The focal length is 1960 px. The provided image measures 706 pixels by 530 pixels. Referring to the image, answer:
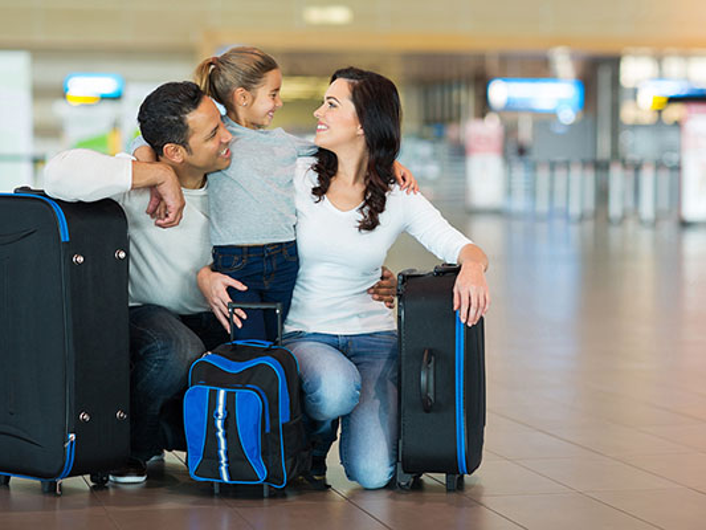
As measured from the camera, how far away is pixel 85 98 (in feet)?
92.4

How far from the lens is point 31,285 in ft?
16.2

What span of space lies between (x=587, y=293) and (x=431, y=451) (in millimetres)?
8677

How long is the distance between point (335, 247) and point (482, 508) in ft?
2.83

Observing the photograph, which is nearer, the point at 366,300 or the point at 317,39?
the point at 366,300

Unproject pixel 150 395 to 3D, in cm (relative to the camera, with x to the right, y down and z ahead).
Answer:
(-55, 35, 530)

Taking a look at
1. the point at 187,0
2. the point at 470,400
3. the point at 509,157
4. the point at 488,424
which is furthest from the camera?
the point at 509,157

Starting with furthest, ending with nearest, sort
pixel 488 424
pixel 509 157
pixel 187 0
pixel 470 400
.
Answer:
pixel 509 157, pixel 187 0, pixel 488 424, pixel 470 400

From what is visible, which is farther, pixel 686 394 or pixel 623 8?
pixel 623 8

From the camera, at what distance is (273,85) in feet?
18.2

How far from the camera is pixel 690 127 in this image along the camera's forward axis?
86.9 ft

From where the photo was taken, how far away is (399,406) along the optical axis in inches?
207

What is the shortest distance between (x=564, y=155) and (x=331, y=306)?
31.4 metres

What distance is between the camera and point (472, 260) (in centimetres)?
524

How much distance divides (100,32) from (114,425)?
896 inches

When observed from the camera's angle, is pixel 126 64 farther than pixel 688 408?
Yes

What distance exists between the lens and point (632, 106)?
43849 millimetres

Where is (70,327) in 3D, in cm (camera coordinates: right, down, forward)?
(-70, 16, 488)

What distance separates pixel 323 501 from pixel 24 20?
22.6 metres

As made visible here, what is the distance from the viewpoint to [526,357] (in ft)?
30.8

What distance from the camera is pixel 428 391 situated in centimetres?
506

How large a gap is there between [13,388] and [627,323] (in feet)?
22.0

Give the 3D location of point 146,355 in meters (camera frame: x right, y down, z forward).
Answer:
(-0.55, 0.24, 5.24)
